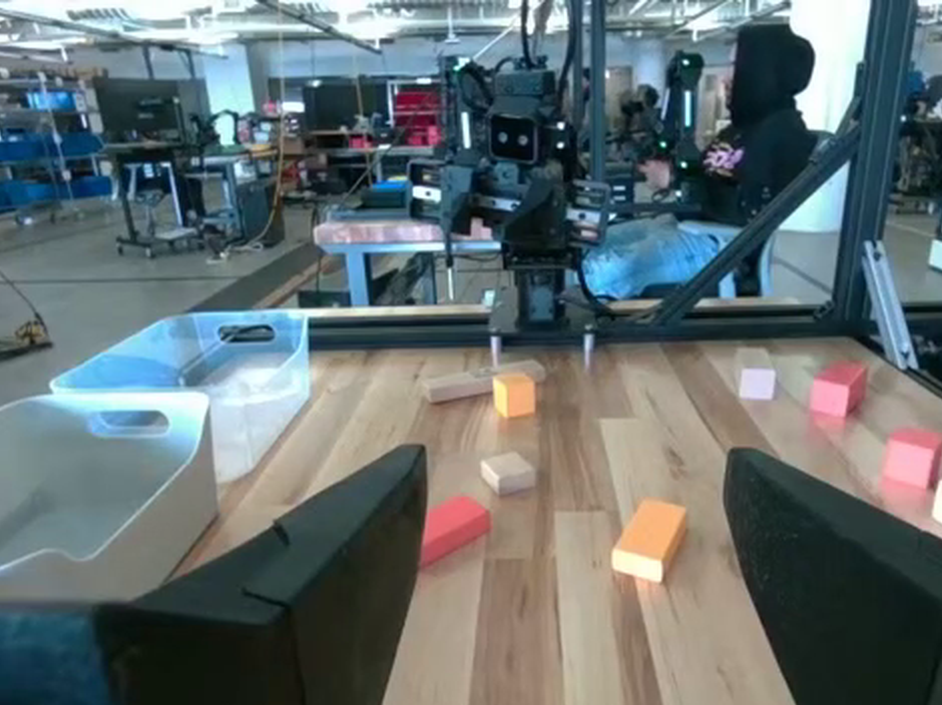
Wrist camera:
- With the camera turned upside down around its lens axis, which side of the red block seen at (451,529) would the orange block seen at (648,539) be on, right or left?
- Left
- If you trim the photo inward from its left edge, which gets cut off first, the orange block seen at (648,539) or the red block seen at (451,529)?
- The red block
